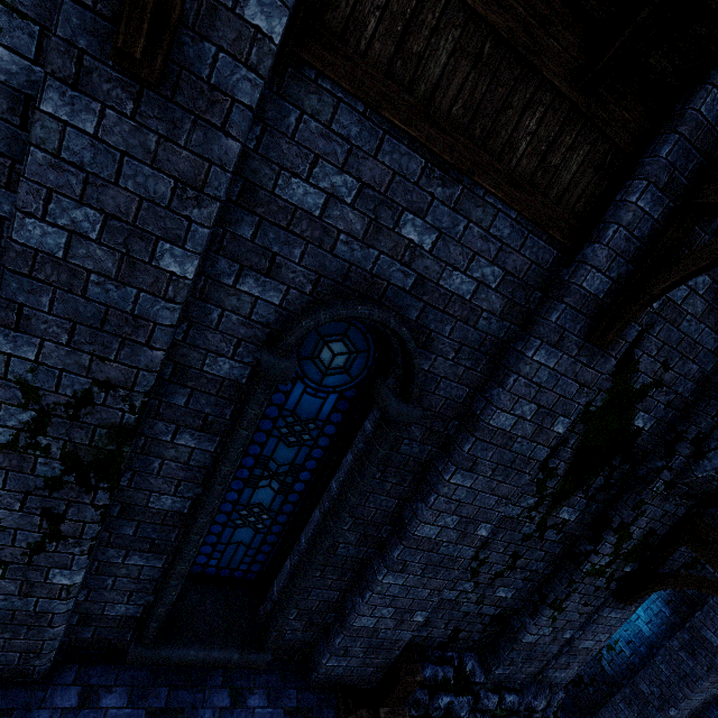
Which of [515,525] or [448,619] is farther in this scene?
[448,619]

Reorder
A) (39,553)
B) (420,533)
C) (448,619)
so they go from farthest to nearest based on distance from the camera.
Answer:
1. (448,619)
2. (420,533)
3. (39,553)

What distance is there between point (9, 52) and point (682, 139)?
15.1 ft

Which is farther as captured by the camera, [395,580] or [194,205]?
[395,580]

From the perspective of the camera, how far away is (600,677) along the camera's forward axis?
9.66 m

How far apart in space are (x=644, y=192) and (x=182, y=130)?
346cm

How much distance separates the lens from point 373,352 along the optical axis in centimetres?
376

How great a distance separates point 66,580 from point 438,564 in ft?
12.0

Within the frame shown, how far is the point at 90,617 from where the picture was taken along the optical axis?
3.72 meters

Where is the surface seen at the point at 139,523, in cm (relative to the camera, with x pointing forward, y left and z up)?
(341, 208, -156)

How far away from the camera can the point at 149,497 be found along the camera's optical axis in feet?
10.9

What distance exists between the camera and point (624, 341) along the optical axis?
3.50 metres

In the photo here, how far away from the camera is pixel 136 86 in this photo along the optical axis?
78.2 inches

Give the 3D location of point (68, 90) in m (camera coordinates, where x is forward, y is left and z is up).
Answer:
(1.93, 1.56, 1.45)

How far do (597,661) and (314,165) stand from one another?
13.9m

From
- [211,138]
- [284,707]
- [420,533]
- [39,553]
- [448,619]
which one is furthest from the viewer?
[448,619]

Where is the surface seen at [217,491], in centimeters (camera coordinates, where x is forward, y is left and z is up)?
(314, 124, -116)

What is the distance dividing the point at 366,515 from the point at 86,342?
10.2 ft

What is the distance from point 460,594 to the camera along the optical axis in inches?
198

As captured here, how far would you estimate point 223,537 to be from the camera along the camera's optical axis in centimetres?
427

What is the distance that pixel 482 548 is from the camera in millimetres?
4734

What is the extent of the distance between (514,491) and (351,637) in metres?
2.67

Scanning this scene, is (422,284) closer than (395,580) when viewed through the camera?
Yes
